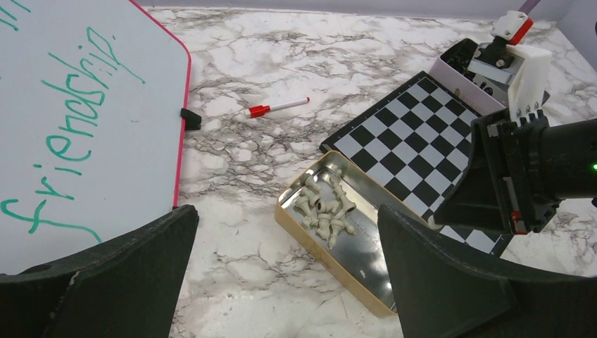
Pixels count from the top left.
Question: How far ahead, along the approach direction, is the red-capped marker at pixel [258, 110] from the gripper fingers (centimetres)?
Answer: That'd be 29.8 cm.

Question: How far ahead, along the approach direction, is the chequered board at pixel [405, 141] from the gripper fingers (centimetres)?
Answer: That'd be 26.5 cm.

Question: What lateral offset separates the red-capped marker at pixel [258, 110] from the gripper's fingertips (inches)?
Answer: My estimate is 2.3 in left.

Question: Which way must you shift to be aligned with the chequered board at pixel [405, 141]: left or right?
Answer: Easy: right.

